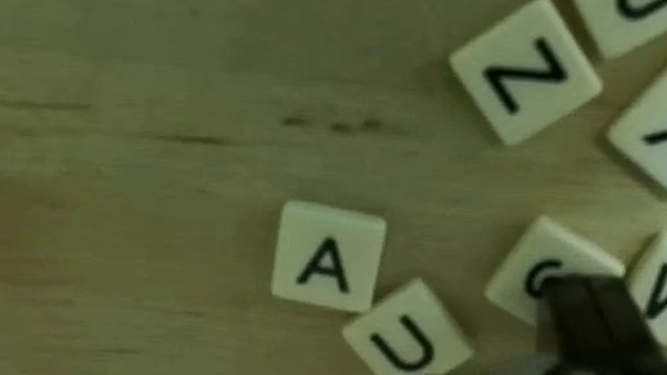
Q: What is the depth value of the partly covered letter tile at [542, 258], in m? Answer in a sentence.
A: The distance from the camera to the partly covered letter tile at [542, 258] is 0.169 meters.
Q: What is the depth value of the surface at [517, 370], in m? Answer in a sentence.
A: The distance from the camera to the surface at [517, 370] is 0.175 meters.
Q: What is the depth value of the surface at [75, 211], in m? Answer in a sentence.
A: The distance from the camera to the surface at [75, 211] is 0.178 meters.
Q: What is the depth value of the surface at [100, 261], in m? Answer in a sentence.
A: The distance from the camera to the surface at [100, 261] is 0.182 meters.
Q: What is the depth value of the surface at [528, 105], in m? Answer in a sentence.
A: The distance from the camera to the surface at [528, 105] is 0.154 meters.
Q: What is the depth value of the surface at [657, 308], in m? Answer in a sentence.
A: The distance from the camera to the surface at [657, 308] is 0.167 meters.
